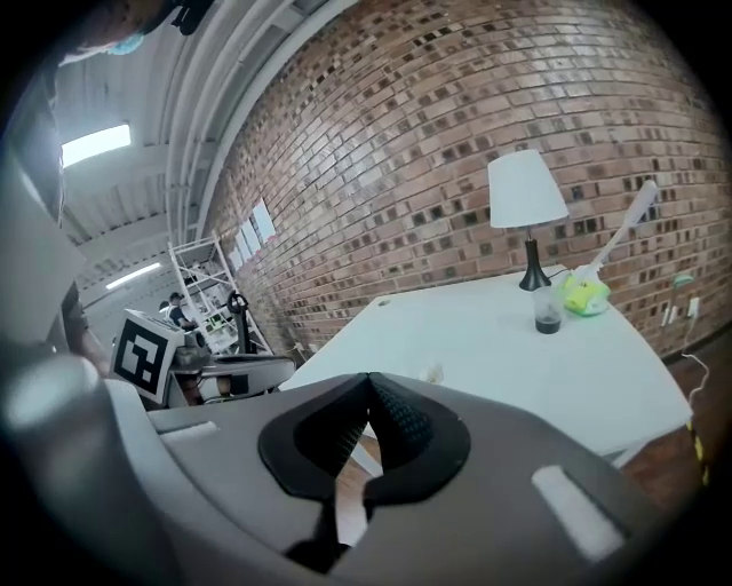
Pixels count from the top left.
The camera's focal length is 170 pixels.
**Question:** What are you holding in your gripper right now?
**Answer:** Nothing

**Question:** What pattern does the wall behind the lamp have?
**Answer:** Brick pattern

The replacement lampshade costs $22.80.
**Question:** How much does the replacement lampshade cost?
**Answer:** $22.80

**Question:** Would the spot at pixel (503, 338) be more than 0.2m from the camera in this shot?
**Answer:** yes

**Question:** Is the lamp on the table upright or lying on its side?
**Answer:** The lamp is standing upright.

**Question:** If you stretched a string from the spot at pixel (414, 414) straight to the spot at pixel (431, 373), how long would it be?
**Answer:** about 0.276m

